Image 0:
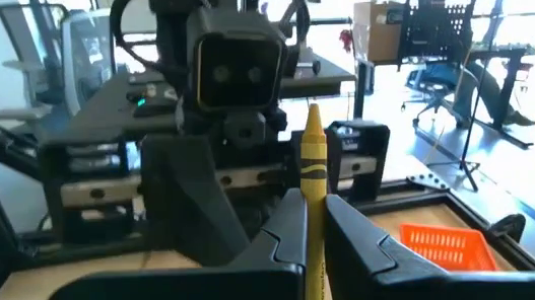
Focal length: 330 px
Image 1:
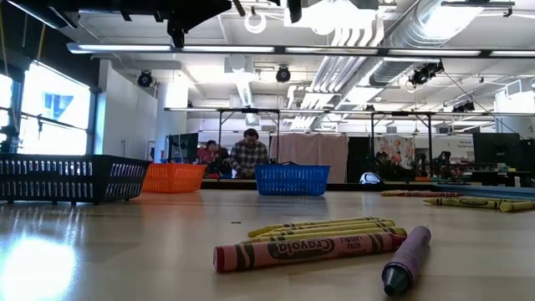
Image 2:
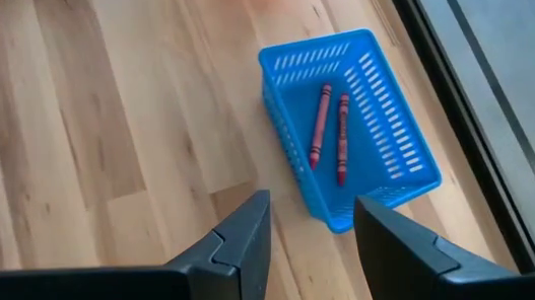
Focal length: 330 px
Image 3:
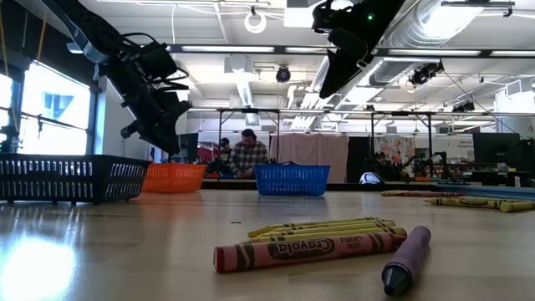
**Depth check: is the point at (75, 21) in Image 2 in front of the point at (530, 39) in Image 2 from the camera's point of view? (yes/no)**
yes

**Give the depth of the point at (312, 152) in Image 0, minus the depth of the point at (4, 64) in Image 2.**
-16.4 cm

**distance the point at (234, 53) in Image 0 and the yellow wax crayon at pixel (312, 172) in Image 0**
9.6 cm

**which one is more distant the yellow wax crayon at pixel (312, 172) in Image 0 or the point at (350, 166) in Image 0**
the point at (350, 166) in Image 0

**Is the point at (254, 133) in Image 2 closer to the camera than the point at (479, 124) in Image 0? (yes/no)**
yes

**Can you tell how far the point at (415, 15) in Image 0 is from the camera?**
194.9 cm

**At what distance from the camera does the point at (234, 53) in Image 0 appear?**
17.2 cm

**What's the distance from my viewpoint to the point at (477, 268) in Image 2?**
5.9 cm

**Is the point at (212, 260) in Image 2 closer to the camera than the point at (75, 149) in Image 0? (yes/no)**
yes

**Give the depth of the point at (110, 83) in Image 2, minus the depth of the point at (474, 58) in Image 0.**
-185.4 cm

